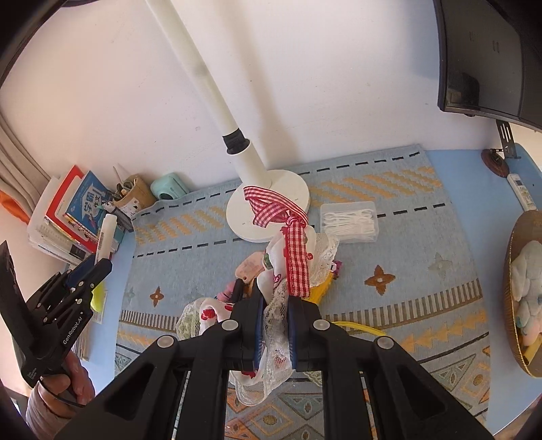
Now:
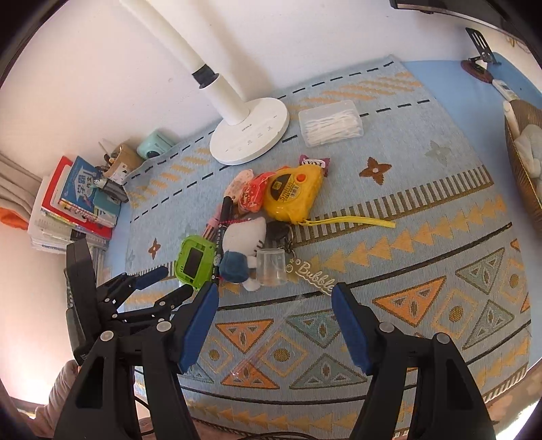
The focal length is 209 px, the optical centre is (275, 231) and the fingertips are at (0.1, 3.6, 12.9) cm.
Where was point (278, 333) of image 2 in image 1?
[270, 404]
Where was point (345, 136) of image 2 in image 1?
[360, 239]
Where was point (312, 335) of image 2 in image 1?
[298, 410]
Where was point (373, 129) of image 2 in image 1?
[387, 234]
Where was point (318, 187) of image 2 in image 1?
[326, 288]
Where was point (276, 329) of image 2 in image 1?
[268, 400]
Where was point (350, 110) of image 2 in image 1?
[369, 210]
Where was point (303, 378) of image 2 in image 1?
[285, 438]
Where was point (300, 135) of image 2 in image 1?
[318, 227]
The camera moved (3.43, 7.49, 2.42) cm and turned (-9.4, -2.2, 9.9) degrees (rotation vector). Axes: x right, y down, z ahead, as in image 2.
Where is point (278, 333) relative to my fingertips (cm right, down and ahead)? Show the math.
In image 1: (270, 404)
Lens distortion: too large to triangulate
Estimated depth ≈ 21.9 cm
Right of the camera ≈ 0.4 cm
Down from the camera ≈ 11.7 cm
From the fingertips = (right, down, depth) − fingertips = (0.4, 11.7, 21.9) − (0.1, 3.6, 12.9) = (0.3, 8.1, 9.0) cm
Between the fingers? no
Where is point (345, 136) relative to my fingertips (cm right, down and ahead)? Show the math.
In image 1: (360, 239)
Lens distortion: too large to triangulate
Estimated depth ≈ 25.4 cm
Right of the camera ≈ 9.6 cm
Down from the camera ≈ -13.1 cm
From the fingertips = (right, down, depth) − fingertips = (9.6, -13.1, 25.4) − (0.1, 3.6, 12.9) = (9.5, -16.7, 12.5) cm
Between the fingers? no
